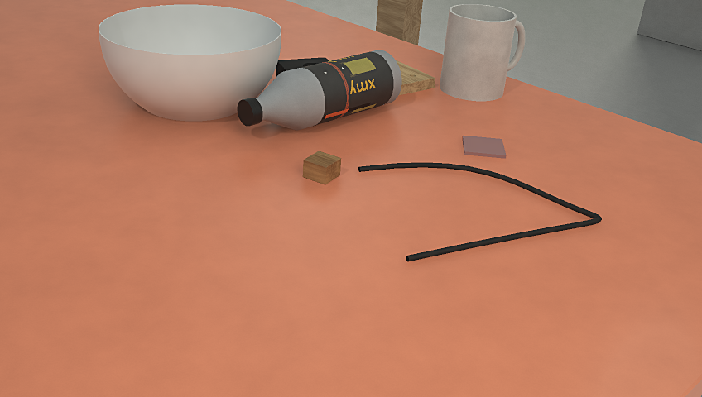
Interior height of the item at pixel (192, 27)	8.9 centimeters
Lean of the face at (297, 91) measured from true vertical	38°
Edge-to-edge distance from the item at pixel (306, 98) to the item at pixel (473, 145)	10.8 centimeters
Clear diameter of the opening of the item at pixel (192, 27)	21.1 centimeters
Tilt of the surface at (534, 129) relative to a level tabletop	0°
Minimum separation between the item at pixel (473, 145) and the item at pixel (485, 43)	13.2 centimeters
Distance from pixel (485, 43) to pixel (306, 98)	27.3 centimeters
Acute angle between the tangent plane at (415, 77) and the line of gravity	90°
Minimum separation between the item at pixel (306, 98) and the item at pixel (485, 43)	10.0 centimeters
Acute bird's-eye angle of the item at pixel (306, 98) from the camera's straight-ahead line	44°
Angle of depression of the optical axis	28°
